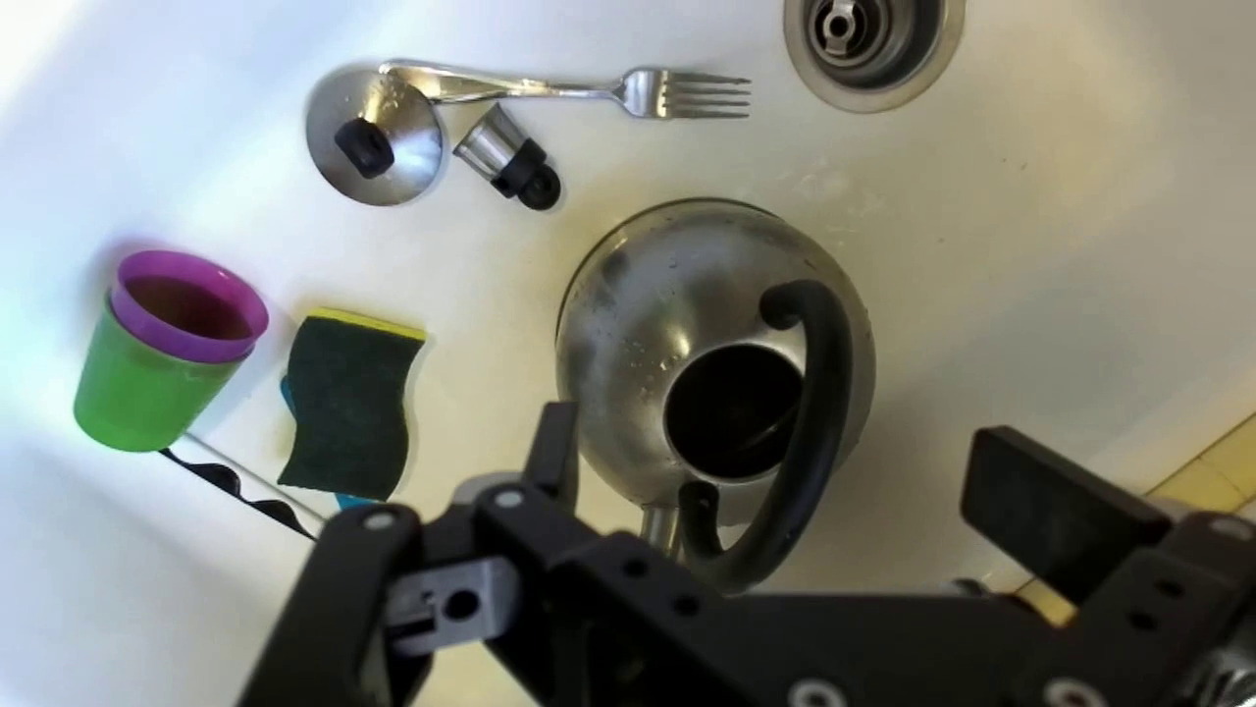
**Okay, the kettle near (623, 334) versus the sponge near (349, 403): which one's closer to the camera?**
kettle

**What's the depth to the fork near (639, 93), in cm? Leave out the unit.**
42.2

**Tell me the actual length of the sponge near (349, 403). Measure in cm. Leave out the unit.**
11.8

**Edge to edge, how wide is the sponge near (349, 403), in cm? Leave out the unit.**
7.6

